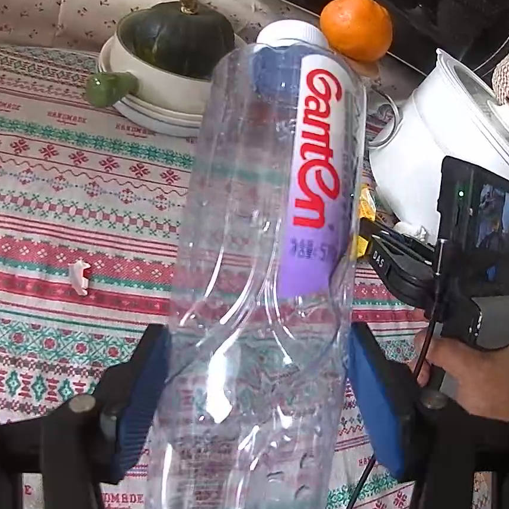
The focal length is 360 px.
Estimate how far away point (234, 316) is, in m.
0.102
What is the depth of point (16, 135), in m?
0.261
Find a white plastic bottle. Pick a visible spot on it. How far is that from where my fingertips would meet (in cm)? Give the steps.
Where the fingertips would meet: pixel (255, 334), depth ~ 13.1 cm
White plastic bottle: pixel (243, 437), depth ~ 9.1 cm
Ahead = object depth - fingertip depth = 9.1 - 13.1 = -4.0 cm
Right of the fingertips ~ -0.3 cm
Down from the fingertips ~ 2.1 cm
Distance = sqrt(ahead**2 + right**2 + down**2) = sqrt((-4.0)**2 + (-0.3)**2 + 2.1**2) = 4.5 cm
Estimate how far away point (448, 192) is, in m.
0.206
